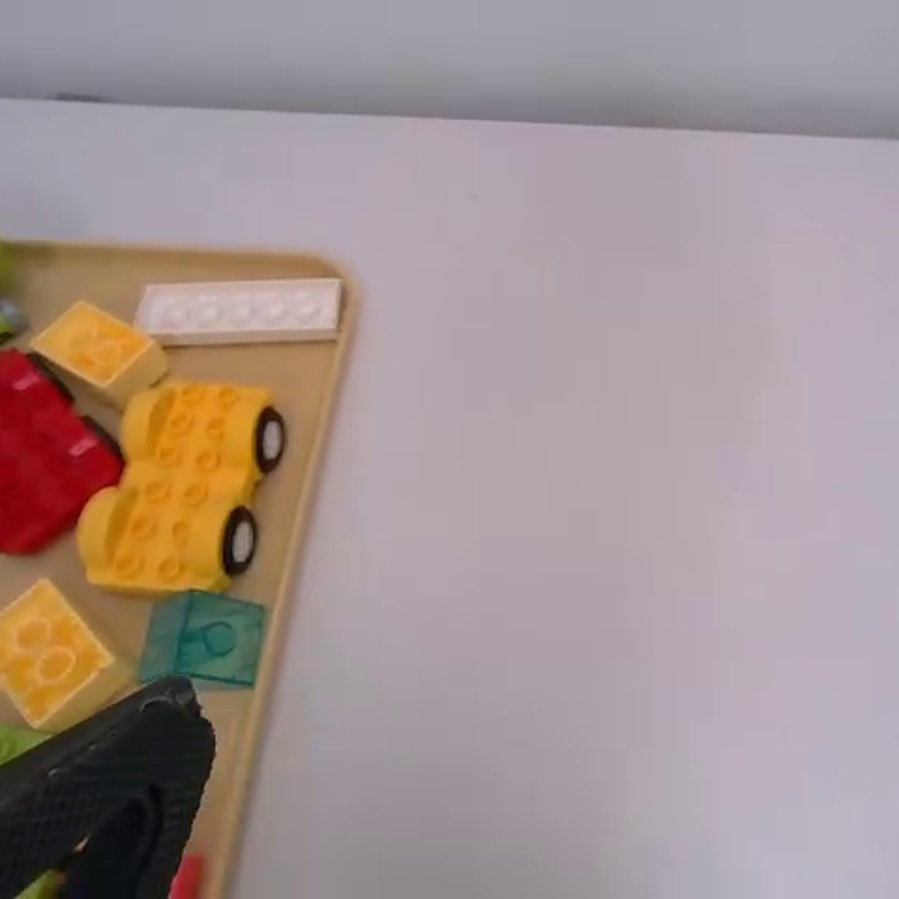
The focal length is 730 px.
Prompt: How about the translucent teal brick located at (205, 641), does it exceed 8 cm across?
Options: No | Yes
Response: No

